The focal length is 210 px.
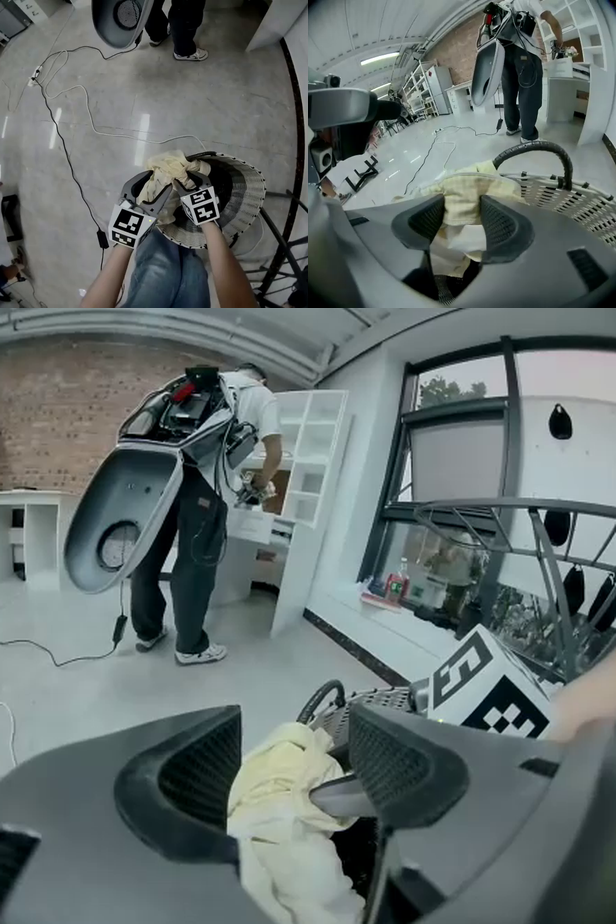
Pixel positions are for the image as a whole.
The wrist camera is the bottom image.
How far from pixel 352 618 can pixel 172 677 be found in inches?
42.45

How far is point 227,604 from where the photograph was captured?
161.6 centimetres

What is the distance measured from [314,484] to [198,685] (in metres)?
1.604

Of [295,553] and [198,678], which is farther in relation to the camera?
[295,553]

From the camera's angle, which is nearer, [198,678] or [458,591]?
[198,678]

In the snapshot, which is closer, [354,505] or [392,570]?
[354,505]

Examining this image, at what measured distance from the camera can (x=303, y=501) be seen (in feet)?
4.854

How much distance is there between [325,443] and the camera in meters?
1.290

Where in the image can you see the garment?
(280,793)

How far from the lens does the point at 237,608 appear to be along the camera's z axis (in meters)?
1.603

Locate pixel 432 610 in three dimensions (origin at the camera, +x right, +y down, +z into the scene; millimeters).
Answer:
(747, -26, 1172)

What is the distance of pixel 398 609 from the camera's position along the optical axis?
115.2 centimetres

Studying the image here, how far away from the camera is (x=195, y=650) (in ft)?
2.710

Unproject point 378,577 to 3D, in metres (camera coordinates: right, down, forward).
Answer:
(0.589, -0.317, 1.691)

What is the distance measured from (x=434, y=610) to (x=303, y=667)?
84.1 centimetres

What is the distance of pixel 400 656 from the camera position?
108.8 centimetres

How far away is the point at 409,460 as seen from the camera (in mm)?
1324

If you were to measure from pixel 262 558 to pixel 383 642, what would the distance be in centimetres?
153.9
